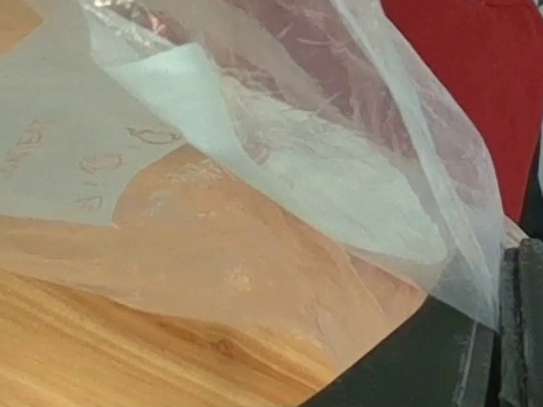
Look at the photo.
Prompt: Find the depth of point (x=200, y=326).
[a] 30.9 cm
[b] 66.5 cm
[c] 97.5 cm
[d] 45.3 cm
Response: [d]

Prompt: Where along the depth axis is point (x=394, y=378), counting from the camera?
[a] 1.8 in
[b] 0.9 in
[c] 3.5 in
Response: [c]

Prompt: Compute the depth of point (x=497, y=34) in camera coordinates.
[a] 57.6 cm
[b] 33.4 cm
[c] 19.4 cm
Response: [a]

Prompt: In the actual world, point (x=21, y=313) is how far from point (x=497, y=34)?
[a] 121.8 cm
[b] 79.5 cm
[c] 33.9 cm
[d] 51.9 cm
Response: [c]

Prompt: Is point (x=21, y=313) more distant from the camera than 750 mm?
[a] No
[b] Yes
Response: [a]

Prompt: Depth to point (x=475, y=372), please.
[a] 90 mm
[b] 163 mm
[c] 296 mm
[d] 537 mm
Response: [a]

